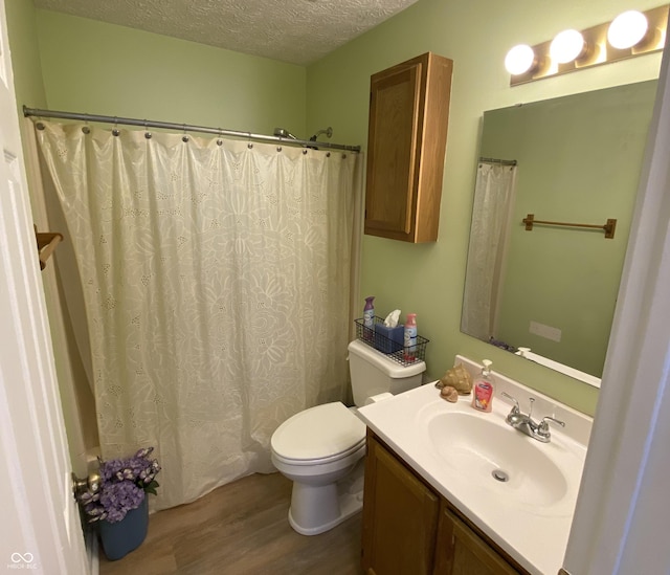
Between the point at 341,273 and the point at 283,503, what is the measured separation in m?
1.30

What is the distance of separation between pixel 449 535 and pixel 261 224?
5.00ft

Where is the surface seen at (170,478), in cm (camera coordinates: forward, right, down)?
(190, -85, 98)

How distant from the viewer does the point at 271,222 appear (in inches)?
76.7

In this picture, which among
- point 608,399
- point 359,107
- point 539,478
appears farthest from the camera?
point 359,107

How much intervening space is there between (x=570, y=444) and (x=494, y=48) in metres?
1.40

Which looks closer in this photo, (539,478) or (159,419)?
(539,478)

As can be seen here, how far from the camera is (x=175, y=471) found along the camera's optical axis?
6.26 feet

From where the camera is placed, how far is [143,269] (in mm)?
1685

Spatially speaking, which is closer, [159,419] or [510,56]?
[510,56]

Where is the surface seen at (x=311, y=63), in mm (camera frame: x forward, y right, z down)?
(2367, -150, -1431)

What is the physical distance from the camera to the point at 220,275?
6.10 feet

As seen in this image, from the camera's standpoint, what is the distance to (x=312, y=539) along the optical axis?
69.2 inches

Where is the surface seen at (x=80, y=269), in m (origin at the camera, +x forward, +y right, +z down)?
(1.56, -1.08, -0.08)

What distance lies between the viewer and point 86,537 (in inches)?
63.8

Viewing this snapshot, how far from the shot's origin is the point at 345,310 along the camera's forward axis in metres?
2.33

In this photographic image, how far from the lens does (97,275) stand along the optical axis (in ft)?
5.27

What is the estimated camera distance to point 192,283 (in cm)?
180

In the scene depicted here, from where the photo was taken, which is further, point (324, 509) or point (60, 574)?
point (324, 509)

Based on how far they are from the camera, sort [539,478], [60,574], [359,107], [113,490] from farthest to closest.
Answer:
1. [359,107]
2. [113,490]
3. [539,478]
4. [60,574]

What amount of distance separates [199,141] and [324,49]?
3.31 feet

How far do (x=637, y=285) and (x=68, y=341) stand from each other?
6.68 feet

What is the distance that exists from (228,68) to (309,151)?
2.56ft
